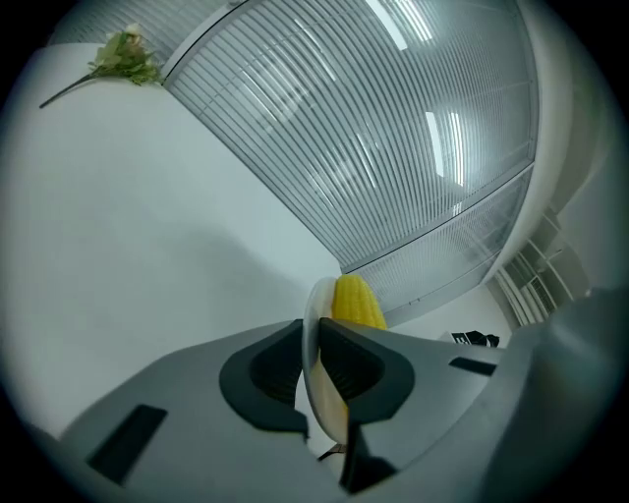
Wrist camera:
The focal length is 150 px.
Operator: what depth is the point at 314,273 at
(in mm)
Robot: 467 mm
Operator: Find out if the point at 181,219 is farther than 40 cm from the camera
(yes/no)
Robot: no
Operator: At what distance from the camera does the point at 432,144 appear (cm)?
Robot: 39.3 cm
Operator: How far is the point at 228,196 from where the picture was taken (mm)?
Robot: 280 mm
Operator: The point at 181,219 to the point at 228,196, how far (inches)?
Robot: 5.3 in
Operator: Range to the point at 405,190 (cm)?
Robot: 53.0 cm
